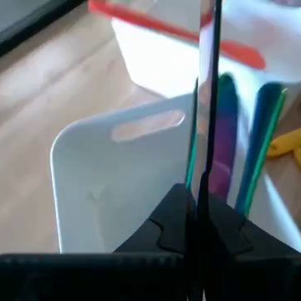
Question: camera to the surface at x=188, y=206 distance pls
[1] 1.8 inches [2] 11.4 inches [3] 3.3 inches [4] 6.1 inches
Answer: 3

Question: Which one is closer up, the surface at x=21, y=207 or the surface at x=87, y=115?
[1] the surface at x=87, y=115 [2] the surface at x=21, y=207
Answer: 2

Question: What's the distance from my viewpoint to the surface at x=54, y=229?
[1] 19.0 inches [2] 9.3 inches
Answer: 2

